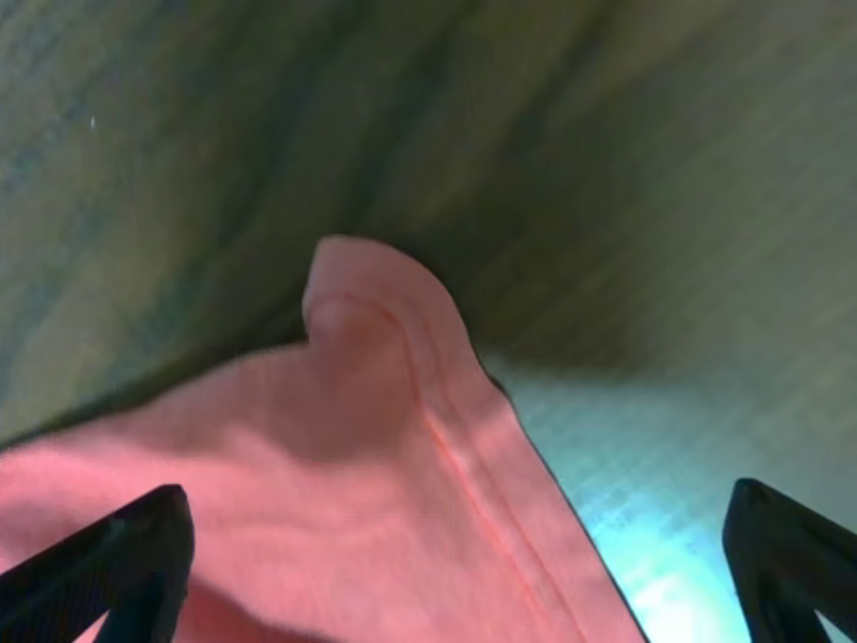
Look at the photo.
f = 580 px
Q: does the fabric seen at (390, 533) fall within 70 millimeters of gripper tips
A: Yep
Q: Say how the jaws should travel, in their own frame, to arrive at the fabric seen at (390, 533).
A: Left: 15 millimeters, then down: 31 millimeters, then forward: 30 millimeters
